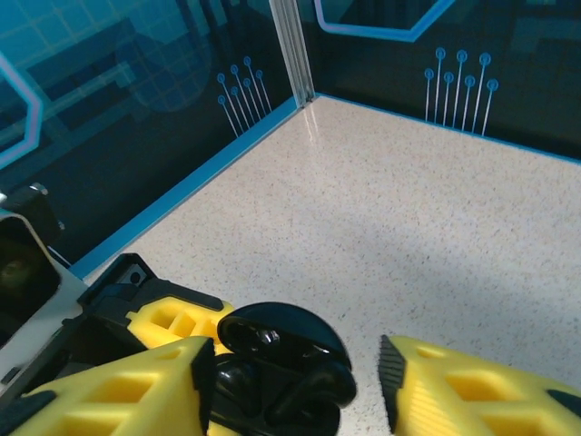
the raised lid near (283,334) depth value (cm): 12
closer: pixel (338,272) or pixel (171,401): pixel (171,401)
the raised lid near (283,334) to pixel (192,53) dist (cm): 68
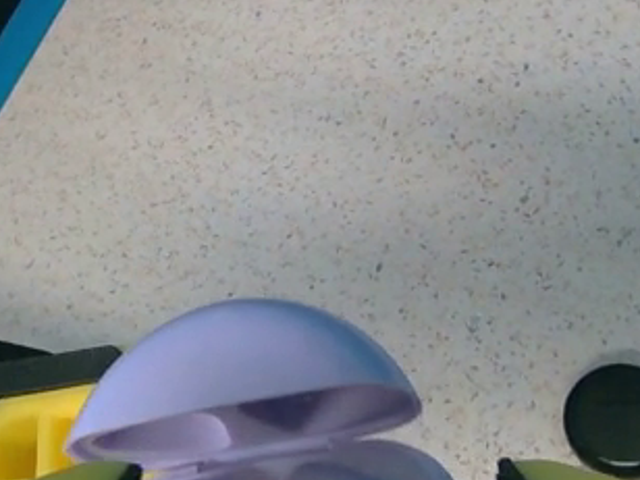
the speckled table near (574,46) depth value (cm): 45
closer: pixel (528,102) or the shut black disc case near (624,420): shut black disc case near (624,420)
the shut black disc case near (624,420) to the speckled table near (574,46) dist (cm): 21
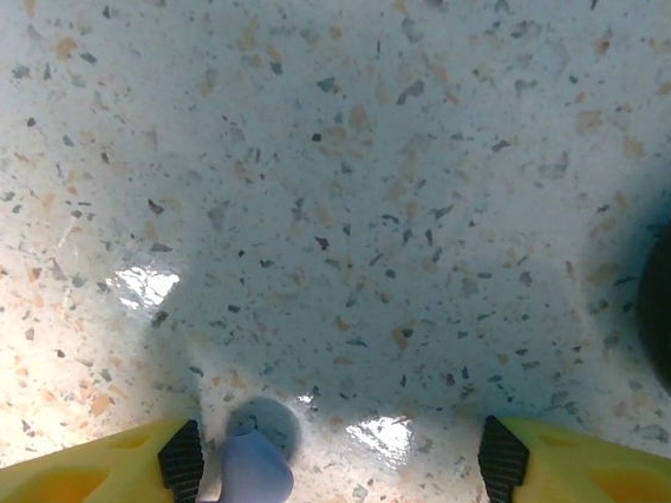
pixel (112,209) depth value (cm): 8
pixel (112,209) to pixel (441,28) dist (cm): 6
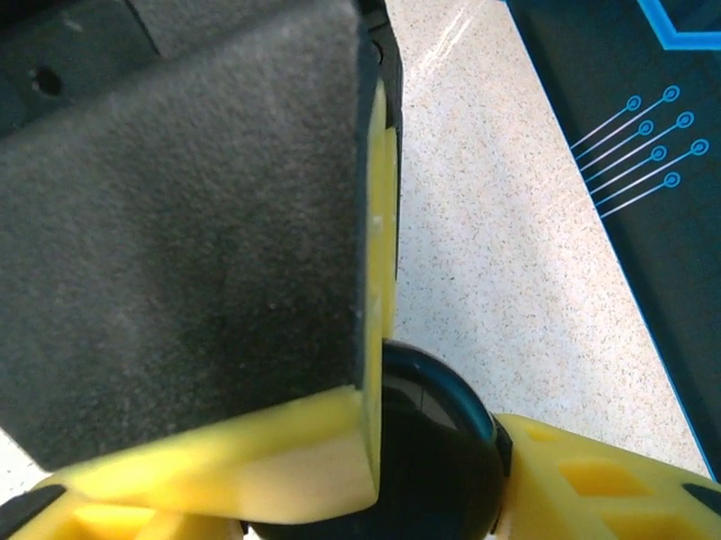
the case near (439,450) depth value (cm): 7
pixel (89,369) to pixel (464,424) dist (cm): 5
